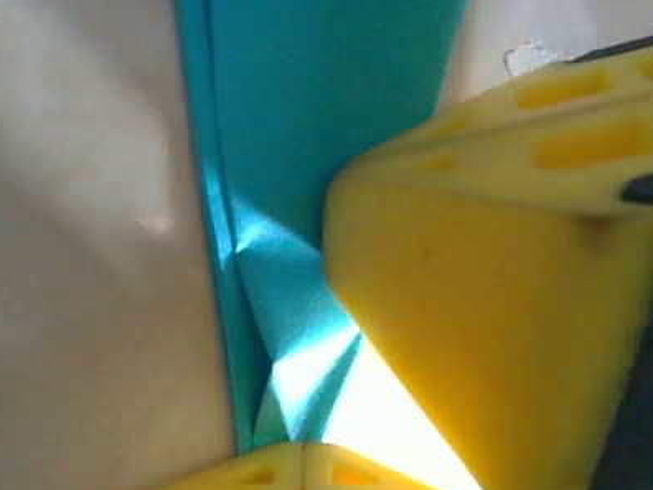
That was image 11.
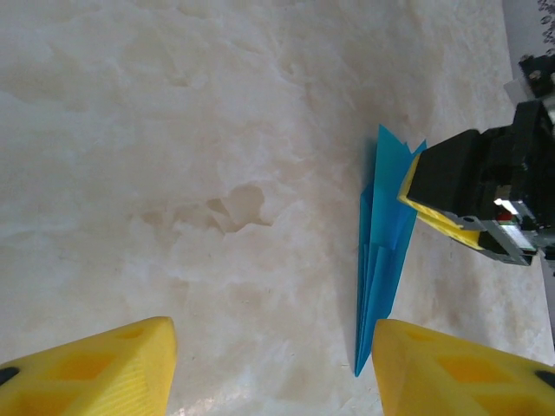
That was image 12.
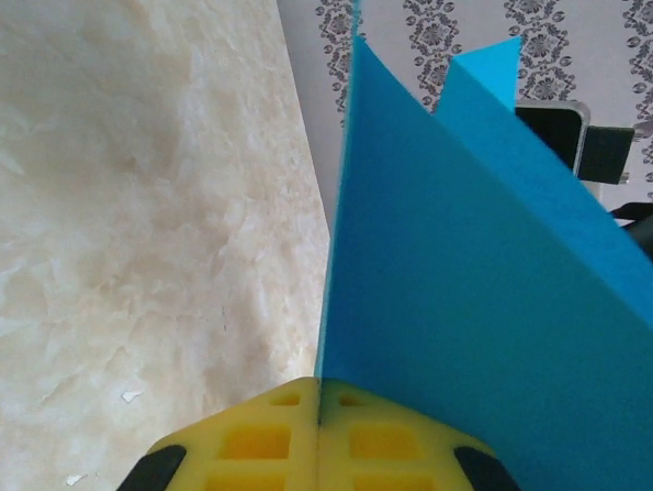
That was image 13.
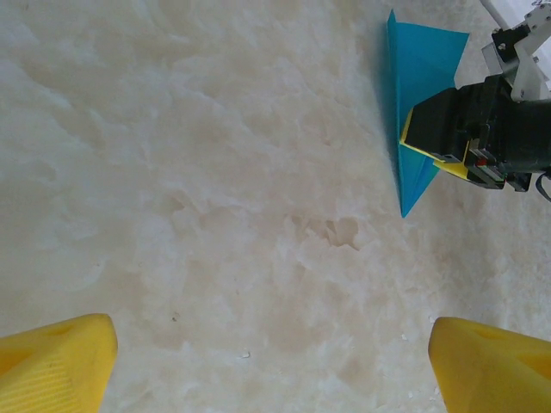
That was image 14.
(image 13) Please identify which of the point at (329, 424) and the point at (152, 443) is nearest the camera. Going with the point at (329, 424).
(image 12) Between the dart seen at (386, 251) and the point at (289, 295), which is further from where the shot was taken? The dart seen at (386, 251) lies farther out.
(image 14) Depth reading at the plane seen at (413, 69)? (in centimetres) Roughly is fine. About 34 centimetres.
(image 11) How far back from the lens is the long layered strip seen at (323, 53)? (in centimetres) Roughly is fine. Somewhere near 7 centimetres.
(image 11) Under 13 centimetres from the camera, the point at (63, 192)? Yes.
